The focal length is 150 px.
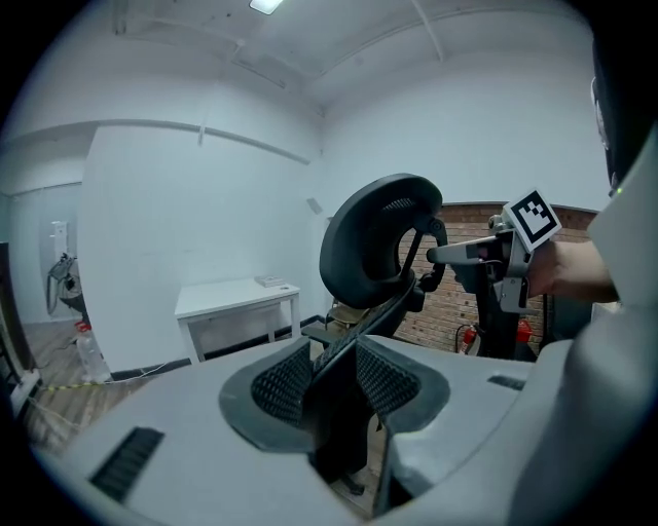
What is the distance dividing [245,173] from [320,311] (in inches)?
77.47

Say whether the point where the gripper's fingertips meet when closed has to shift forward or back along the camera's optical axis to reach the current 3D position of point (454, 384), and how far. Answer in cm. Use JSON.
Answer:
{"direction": "back", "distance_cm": 6.9}

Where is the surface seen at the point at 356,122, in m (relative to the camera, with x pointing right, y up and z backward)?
(0.318, 1.693, -1.500)

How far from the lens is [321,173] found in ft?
6.381

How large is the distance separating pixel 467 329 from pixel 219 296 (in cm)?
198.2

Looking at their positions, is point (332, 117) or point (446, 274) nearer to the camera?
point (446, 274)

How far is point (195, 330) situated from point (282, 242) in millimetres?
1224

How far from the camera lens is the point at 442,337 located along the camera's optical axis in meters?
1.222

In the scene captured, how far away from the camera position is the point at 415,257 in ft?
4.495

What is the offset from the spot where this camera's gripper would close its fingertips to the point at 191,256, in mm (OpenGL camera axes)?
(-1165, 100, -940)

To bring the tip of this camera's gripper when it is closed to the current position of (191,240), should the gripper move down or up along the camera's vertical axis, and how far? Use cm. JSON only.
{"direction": "up", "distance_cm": 22.8}

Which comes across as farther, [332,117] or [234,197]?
[332,117]

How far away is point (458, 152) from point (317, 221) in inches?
66.92

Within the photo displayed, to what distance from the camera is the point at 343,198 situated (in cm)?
173.8

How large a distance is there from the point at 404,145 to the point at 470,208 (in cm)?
84.5

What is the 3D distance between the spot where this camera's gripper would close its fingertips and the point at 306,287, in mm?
1926

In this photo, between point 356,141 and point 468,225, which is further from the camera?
point 356,141

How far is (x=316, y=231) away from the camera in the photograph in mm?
2016

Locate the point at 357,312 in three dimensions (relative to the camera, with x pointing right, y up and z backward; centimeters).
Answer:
(28.0, -52.7, -154.4)

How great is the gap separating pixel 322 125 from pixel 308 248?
180.7 cm

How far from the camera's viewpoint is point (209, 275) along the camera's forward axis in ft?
3.826

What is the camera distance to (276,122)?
136.4 centimetres

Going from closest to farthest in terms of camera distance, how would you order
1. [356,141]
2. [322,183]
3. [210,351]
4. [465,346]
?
[465,346] < [210,351] < [356,141] < [322,183]

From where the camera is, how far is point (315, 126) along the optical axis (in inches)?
68.64

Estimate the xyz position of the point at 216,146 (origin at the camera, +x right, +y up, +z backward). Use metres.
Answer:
(-1.041, 1.062, -1.038)

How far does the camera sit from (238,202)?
4.225ft

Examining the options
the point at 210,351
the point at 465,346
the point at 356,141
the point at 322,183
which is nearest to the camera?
the point at 465,346
